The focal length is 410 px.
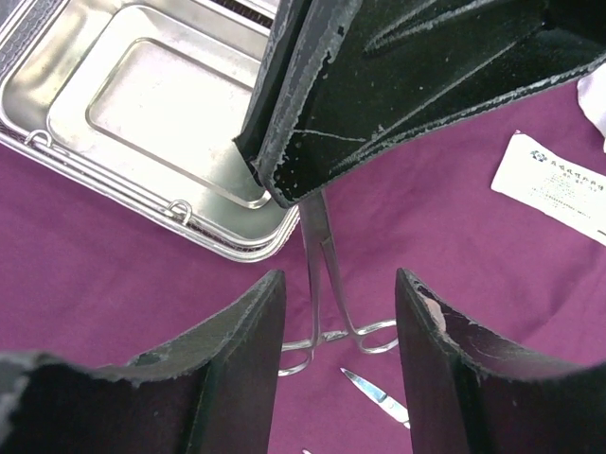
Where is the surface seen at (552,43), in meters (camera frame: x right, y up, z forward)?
(0.055, 0.041, 0.085)

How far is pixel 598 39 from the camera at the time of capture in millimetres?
81

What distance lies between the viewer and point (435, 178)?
34.2 cm

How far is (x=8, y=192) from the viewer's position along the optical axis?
362mm

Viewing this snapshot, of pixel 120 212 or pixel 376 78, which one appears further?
pixel 120 212

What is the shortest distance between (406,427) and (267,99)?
30.3 centimetres

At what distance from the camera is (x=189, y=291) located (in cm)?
33.8

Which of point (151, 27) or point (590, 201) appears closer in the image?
point (590, 201)

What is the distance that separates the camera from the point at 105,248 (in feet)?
1.14

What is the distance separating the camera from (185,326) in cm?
33.4

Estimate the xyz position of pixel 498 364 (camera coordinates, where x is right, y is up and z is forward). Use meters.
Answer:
(0.033, -0.023, 0.065)

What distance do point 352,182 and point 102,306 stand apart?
0.738 feet

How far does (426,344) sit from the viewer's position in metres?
0.09

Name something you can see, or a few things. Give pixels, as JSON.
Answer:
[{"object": "slim scissor-handled instrument", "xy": [320, 256]}]

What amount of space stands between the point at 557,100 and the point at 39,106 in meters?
0.44

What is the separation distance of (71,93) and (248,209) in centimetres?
18.2

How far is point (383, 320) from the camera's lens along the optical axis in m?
0.32

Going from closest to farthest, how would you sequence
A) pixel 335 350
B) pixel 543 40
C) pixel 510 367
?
pixel 510 367 < pixel 543 40 < pixel 335 350
